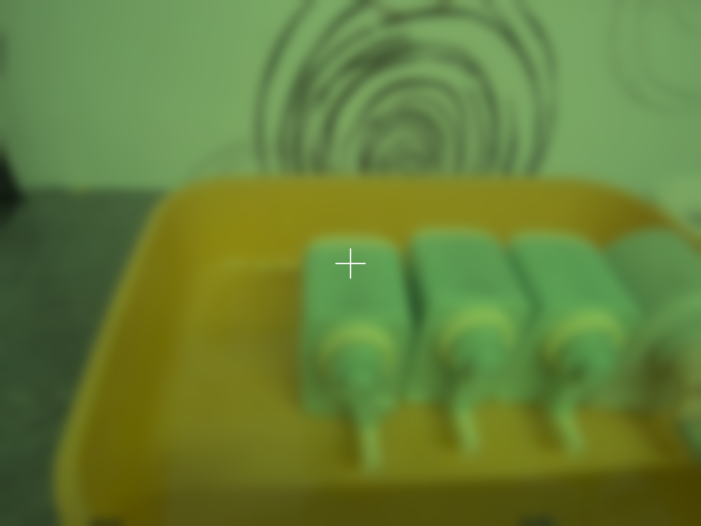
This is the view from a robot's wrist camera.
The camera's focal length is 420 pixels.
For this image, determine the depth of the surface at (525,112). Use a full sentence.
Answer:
From the viewpoint of this photo, the surface at (525,112) is 47.6 cm away.
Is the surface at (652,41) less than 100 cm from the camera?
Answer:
yes
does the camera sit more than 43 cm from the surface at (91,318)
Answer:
no
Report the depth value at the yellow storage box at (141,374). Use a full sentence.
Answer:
Looking through the camera, the yellow storage box at (141,374) is about 20.6 cm away.
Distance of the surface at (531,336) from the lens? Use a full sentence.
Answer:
Seen from the camera, the surface at (531,336) lies at a depth of 22.2 cm.
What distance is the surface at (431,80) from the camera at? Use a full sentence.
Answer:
The range from the camera to the surface at (431,80) is 44.7 cm.
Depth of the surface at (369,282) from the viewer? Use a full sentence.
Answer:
The estimated depth of the surface at (369,282) from the camera is 21.0 cm.
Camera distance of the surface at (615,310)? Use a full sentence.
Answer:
The range from the camera to the surface at (615,310) is 21.6 cm.
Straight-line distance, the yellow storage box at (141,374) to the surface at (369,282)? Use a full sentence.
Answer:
The segment joining the yellow storage box at (141,374) and the surface at (369,282) has a length of 12.6 cm.
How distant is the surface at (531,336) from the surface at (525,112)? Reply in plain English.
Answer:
Straight-line distance, the surface at (525,112) to the surface at (531,336): 32.5 cm.
